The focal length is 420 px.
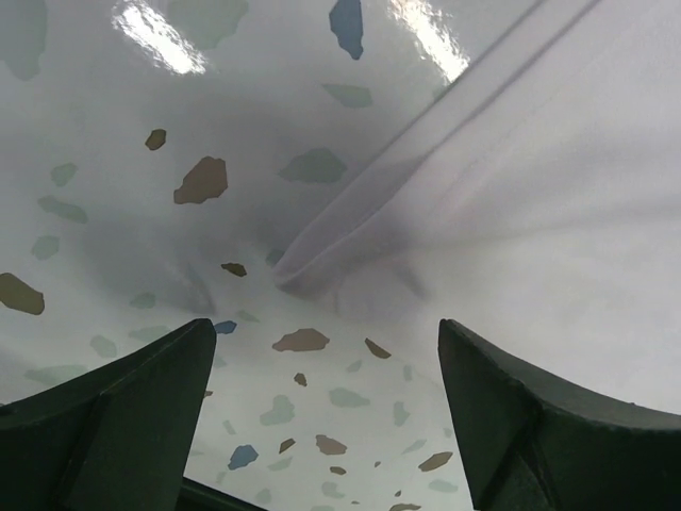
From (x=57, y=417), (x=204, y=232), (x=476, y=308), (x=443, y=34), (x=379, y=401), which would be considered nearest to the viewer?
(x=57, y=417)

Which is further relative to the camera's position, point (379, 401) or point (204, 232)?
point (379, 401)

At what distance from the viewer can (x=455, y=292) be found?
0.16m

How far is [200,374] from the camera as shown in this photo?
5.27 inches

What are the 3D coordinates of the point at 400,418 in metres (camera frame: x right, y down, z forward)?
(0.026, 0.078, 0.201)

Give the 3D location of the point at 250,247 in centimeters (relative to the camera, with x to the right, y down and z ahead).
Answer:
(-3.3, -0.4, 14.3)

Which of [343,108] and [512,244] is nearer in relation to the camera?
[343,108]

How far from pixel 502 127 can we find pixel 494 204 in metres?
0.03

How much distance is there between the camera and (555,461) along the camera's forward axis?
6.8 cm

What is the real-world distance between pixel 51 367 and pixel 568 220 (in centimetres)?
20.7

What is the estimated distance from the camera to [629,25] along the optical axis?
0.12 metres

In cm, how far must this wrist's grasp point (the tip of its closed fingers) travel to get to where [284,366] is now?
3.8

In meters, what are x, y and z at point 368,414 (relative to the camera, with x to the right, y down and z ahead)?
(0.010, 0.074, 0.197)

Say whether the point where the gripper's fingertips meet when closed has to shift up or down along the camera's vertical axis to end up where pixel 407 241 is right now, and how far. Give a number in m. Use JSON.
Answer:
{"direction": "up", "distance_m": 0.031}

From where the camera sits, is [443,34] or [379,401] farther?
[379,401]

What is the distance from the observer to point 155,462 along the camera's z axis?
0.333 feet

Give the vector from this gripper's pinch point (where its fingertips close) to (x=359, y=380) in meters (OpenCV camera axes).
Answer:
(0.013, 0.029, 0.036)

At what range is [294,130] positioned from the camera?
0.408 ft

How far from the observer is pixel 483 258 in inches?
6.15

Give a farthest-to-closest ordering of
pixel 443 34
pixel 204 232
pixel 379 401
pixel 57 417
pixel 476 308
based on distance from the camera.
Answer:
pixel 379 401
pixel 476 308
pixel 204 232
pixel 443 34
pixel 57 417

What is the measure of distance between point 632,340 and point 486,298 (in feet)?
0.27

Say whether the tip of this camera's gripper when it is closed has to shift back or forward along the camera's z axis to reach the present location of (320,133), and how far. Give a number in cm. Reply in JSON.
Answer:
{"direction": "back", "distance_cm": 2.2}

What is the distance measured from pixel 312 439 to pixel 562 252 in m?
0.14

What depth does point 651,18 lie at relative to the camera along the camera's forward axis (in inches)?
4.65

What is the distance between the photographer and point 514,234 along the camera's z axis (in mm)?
152

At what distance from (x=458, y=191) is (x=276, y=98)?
6.6 centimetres

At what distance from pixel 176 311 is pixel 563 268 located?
15.0 centimetres
